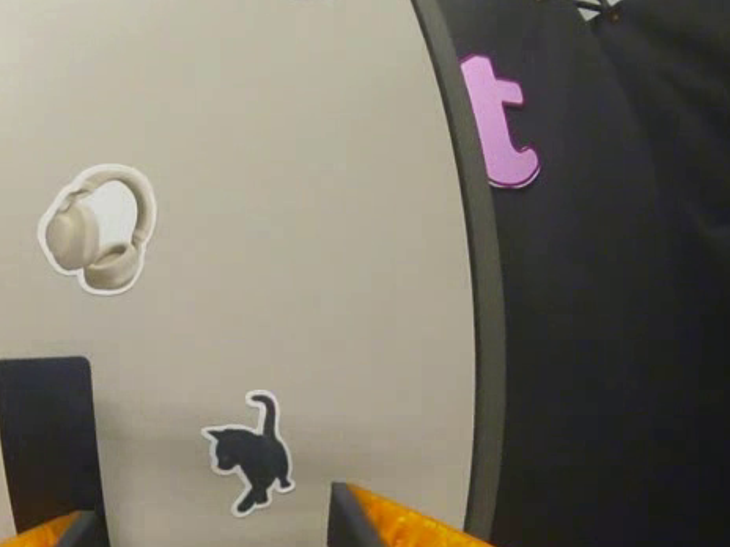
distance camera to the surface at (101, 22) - 225 millimetres
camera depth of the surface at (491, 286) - 275 millimetres
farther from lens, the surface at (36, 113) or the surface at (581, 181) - The surface at (581, 181)
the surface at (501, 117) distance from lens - 908 millimetres
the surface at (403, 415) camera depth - 250 millimetres
